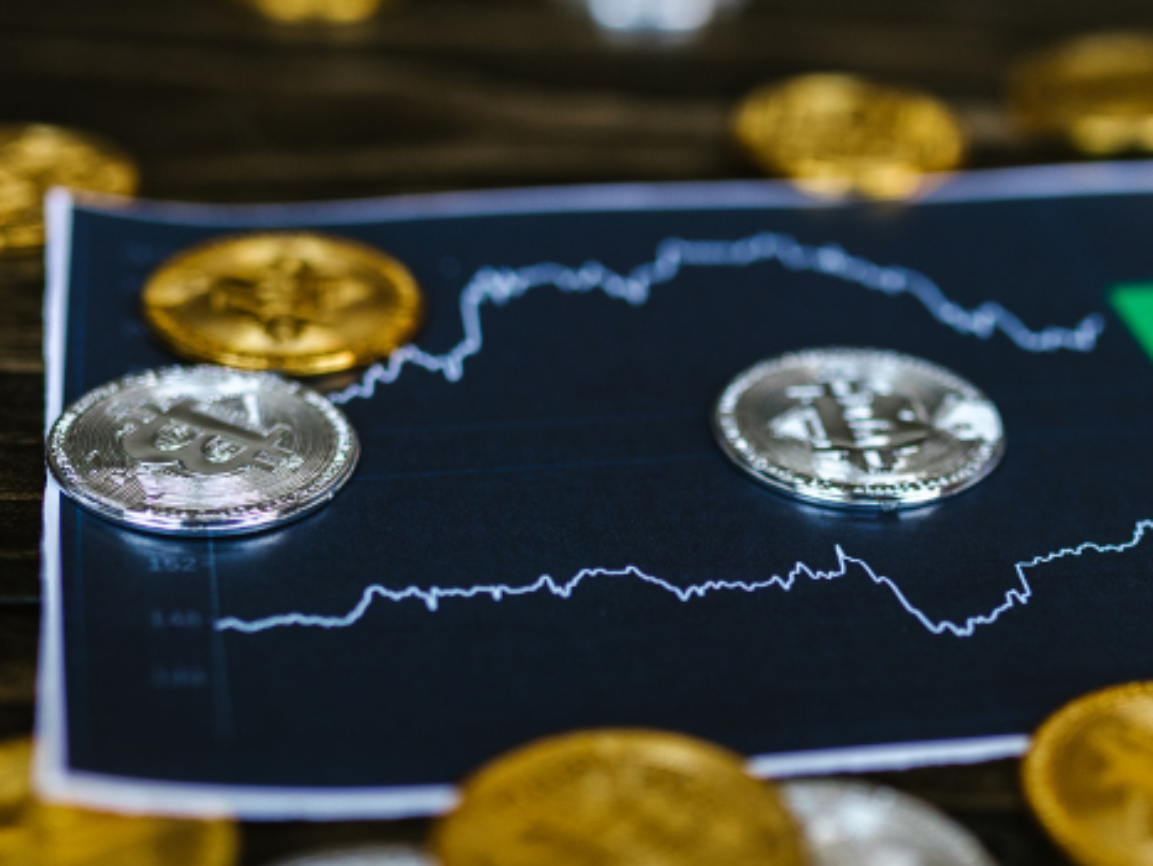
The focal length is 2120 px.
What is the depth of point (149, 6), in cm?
39.1
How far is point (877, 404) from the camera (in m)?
0.293
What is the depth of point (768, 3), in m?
0.413
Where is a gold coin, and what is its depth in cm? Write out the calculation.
Location: (283, 303)
Opposite edges: (144, 300), (419, 305)
Span in the image = √((419 - 144)² + (305 - 300)²) = 275 px
Actual span ≈ 3.9 cm
Depth = focal length × actual span / span in the image = 2120 × 3.9 / 275 = 30.1 cm
